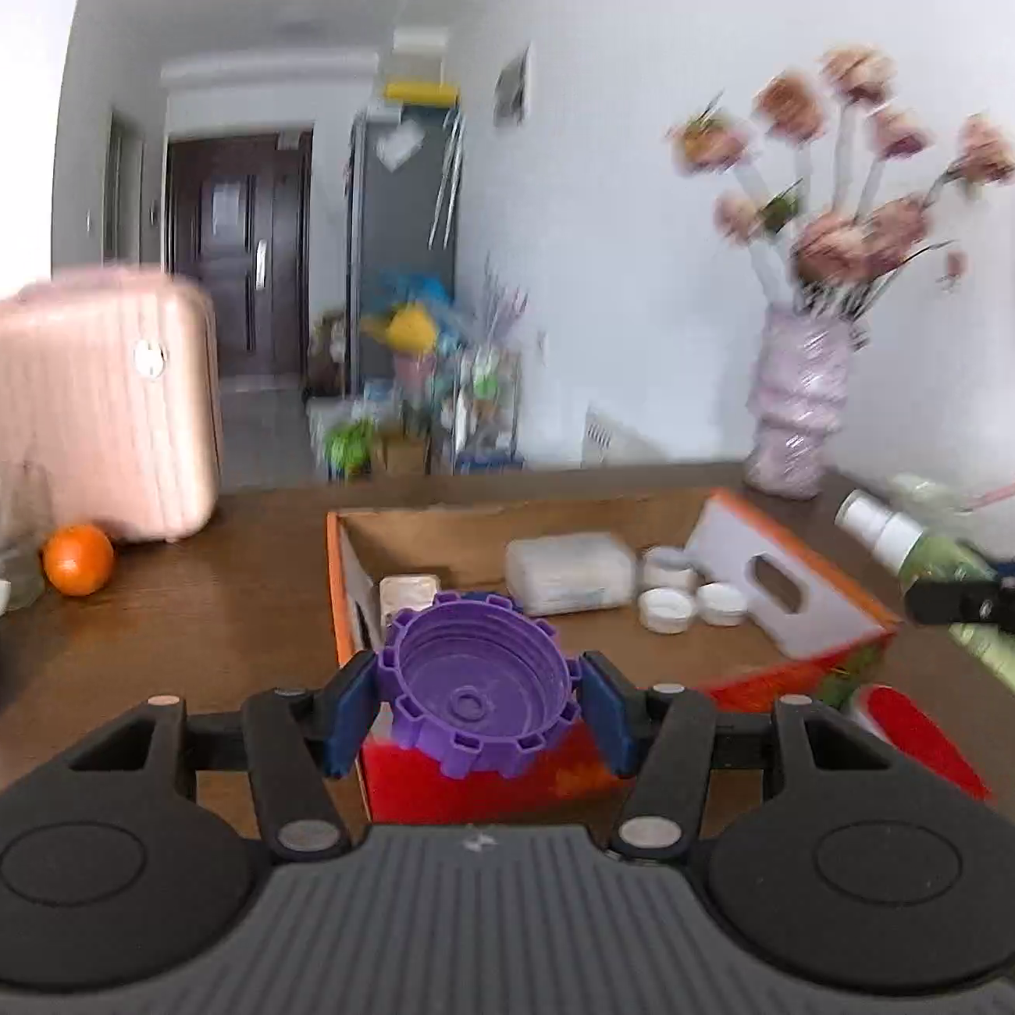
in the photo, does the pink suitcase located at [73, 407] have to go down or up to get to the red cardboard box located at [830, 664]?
Down
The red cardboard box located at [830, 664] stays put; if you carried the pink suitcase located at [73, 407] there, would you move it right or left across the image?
Right
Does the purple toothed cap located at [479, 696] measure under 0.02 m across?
No
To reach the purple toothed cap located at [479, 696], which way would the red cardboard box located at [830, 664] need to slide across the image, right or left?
Left
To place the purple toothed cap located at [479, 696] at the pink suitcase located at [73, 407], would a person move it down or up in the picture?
Up
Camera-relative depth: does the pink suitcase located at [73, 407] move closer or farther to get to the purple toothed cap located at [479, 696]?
Closer
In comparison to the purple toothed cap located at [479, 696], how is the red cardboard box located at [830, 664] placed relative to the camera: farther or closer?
Farther
